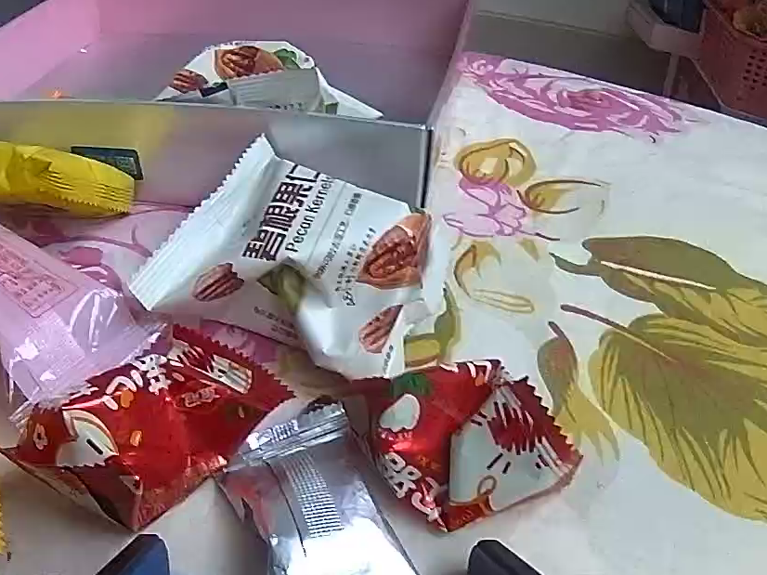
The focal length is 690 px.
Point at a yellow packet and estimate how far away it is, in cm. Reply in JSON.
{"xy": [77, 185], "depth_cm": 21.9}
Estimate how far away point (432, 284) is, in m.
0.22
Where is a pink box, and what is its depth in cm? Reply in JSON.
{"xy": [71, 76], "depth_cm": 36.1}
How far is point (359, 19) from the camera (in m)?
0.36
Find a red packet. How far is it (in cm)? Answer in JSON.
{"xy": [164, 420], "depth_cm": 16.3}
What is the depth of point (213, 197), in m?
0.20
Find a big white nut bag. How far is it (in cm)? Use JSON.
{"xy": [299, 256], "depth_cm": 18.1}
